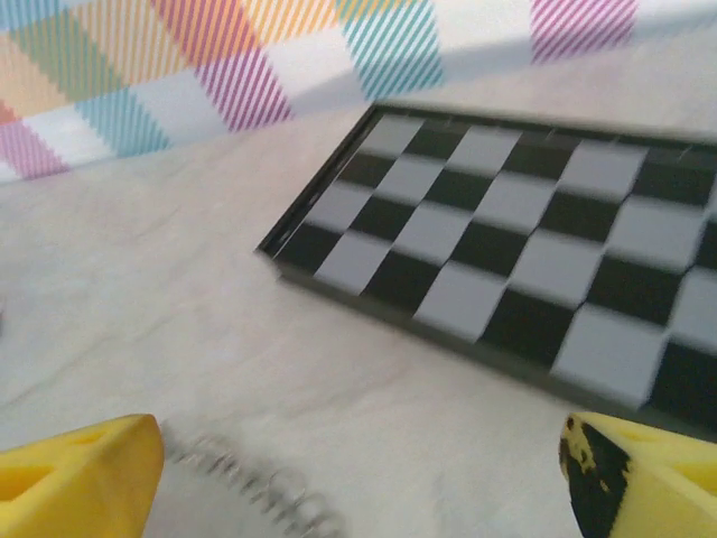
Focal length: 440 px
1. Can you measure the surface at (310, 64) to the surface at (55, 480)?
47.1 cm.
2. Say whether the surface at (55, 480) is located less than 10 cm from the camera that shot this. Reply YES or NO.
YES.
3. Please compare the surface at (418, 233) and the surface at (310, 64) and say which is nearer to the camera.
The surface at (418, 233).
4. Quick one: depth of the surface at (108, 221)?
50.0 cm.
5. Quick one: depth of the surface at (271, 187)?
44.1 cm.
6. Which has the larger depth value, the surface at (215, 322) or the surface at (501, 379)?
The surface at (215, 322).
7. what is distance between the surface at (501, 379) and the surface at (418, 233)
10.6 cm.
